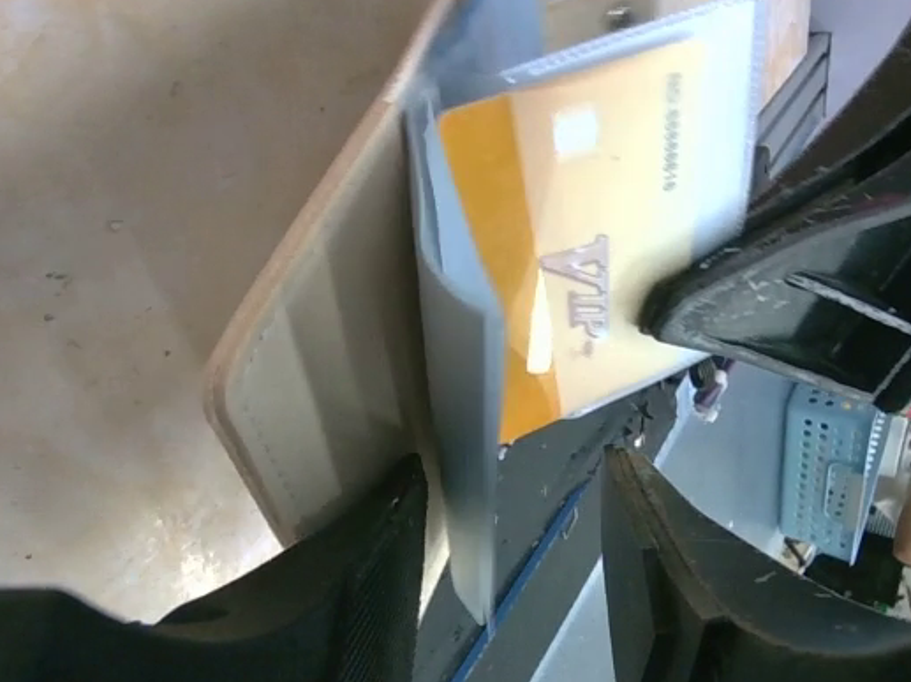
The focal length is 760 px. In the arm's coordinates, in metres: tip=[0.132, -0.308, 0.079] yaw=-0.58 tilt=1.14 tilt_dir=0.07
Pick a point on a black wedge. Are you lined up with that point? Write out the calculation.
Black wedge: pixel (910, 175)
Spot straight below the gripper: (279, 409)
Offset right in the picture ~ 0.086 m
Offset up in the picture ~ 0.054 m
Picture right, in the arm's axes = (cos(yaw), sin(yaw)) = (cos(-0.58), sin(-0.58)) = (0.836, -0.548)
Picture up, in the arm's axes = (-sin(yaw), cos(yaw)) = (0.548, 0.836)
Move = offset right * picture right + offset up * picture up = 0.086 * (0.836, -0.548) + 0.054 * (0.548, 0.836) = (0.101, -0.002) m
Goal = tip + move = (0.132, -0.308) + (0.101, -0.002) = (0.233, -0.310) m
Distance to move = sqrt(0.101**2 + (-0.002)**2) = 0.101 m
Lined up (within 0.02 m)? 0.101 >= 0.02, so no
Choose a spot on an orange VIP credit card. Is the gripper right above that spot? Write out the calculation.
Orange VIP credit card: pixel (566, 245)
Spot straight below the gripper: (279, 409)
Offset right in the picture ~ 0.019 m
Offset up in the picture ~ 0.041 m
Picture right, in the arm's axes = (cos(yaw), sin(yaw)) = (cos(-0.58), sin(-0.58)) = (0.836, -0.548)
Picture up, in the arm's axes = (-sin(yaw), cos(yaw)) = (0.548, 0.836)
Move = offset right * picture right + offset up * picture up = 0.019 * (0.836, -0.548) + 0.041 * (0.548, 0.836) = (0.038, 0.024) m
Goal = tip + move = (0.132, -0.308) + (0.038, 0.024) = (0.170, -0.284) m
Distance to move = sqrt(0.038**2 + 0.024**2) = 0.045 m
Lined up (within 0.02 m)? 0.045 >= 0.02, so no
